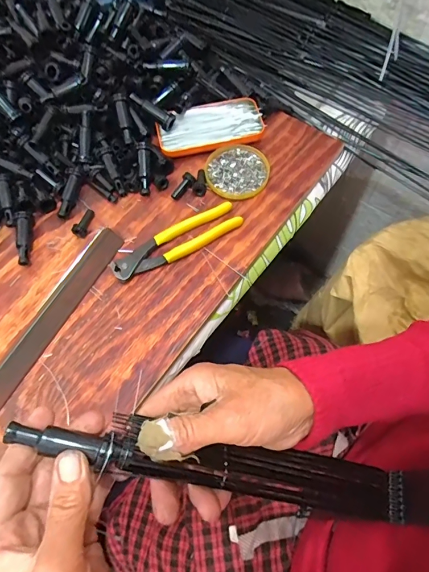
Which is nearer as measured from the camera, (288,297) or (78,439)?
(78,439)

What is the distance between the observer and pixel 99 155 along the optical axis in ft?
1.67

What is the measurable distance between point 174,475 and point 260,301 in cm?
100.5

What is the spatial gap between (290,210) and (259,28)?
0.34 metres

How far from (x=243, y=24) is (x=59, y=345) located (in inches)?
22.44

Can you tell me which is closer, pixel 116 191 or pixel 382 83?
pixel 116 191

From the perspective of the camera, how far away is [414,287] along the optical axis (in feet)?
2.37

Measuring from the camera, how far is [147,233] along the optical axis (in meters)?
0.48

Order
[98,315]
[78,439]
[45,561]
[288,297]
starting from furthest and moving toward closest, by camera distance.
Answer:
[288,297]
[98,315]
[78,439]
[45,561]

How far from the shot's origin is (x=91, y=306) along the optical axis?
442mm

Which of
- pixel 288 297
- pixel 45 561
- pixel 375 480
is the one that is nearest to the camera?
pixel 45 561

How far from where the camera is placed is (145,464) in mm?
248

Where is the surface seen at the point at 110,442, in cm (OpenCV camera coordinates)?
(-6.6, 10.0, 24.4)

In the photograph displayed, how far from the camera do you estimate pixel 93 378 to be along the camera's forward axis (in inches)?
16.05

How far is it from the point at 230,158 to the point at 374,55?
0.29 m

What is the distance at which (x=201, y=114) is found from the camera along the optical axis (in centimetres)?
54.8

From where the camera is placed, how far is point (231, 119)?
0.54 m

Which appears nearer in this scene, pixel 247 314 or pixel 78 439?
pixel 78 439

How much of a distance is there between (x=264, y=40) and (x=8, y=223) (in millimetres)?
482

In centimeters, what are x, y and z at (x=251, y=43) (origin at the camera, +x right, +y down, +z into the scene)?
(6.0, -39.1, 61.9)

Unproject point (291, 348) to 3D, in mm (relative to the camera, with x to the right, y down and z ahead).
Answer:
(115, 93, 573)

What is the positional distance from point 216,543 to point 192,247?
1.185ft

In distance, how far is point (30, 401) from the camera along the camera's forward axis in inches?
15.72
